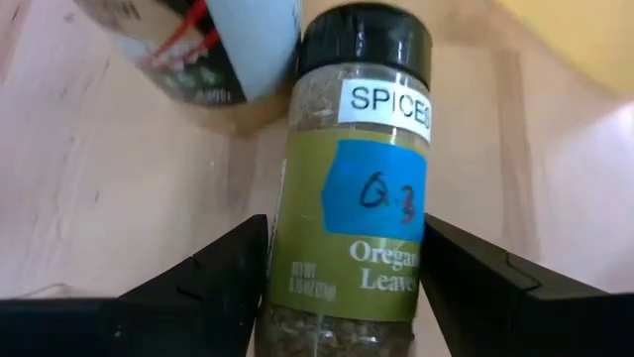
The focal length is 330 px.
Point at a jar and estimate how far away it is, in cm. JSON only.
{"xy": [338, 308], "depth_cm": 7.5}
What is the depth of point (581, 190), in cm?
12.5
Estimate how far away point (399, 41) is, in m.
0.084
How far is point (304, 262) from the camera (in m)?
0.079
